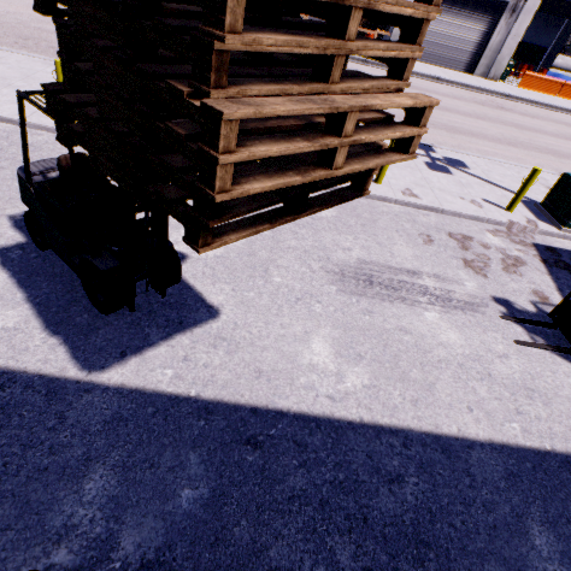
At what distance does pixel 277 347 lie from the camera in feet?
17.7

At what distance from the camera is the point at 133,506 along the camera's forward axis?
3358mm

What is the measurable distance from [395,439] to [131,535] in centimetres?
312

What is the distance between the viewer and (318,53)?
7.33 feet

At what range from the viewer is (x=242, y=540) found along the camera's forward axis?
3375mm

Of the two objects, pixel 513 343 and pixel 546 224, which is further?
pixel 546 224

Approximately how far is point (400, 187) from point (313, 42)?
9227 millimetres

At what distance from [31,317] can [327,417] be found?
3986 mm

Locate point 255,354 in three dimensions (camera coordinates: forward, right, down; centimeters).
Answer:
(518, -42, 96)

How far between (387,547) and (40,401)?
3.91 m

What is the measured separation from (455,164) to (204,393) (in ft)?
40.0

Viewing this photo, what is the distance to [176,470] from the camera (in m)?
3.72

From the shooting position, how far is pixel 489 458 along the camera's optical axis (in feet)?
15.7

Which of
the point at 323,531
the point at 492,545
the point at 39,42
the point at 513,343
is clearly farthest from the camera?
the point at 39,42

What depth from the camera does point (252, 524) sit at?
138 inches

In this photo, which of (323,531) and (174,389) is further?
(174,389)

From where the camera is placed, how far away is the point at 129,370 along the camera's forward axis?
177 inches

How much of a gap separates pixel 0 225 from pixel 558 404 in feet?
29.6

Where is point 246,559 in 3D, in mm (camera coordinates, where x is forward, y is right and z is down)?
(3261, -356, 2484)

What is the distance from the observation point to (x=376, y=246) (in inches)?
326

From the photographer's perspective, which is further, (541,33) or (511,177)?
(541,33)

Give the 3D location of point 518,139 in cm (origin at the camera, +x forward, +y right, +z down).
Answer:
(1961, 1083, -673)

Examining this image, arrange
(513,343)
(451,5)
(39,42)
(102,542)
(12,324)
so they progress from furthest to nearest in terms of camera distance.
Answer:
(451,5) → (39,42) → (513,343) → (12,324) → (102,542)
